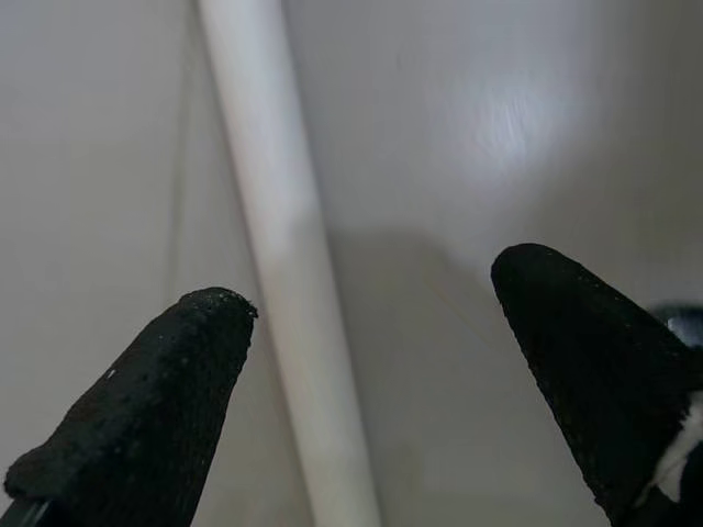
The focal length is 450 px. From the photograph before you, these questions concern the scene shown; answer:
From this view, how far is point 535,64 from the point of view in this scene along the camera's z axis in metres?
0.20

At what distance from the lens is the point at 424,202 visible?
0.21 meters

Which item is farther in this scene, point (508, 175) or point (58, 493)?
point (508, 175)

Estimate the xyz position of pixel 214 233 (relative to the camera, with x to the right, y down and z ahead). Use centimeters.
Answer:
(-7.3, -1.7, 22.5)

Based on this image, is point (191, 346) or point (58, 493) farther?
point (191, 346)

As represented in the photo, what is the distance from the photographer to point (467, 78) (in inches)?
7.88

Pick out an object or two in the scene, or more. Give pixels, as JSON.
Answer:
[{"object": "white leg", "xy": [287, 275]}]

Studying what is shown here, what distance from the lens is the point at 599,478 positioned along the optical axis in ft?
0.23

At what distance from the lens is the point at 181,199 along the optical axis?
0.735ft

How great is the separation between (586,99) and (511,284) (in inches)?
5.62

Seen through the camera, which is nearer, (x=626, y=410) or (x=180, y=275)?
(x=626, y=410)

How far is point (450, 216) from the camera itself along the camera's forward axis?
21.1 centimetres

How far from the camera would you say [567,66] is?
7.61 inches

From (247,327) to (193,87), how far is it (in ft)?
0.52

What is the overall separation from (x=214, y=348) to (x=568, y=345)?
63 mm

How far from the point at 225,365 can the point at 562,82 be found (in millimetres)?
186

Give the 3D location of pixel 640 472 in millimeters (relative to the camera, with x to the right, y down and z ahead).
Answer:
(38, 28, 62)

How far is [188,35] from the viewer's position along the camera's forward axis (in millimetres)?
208
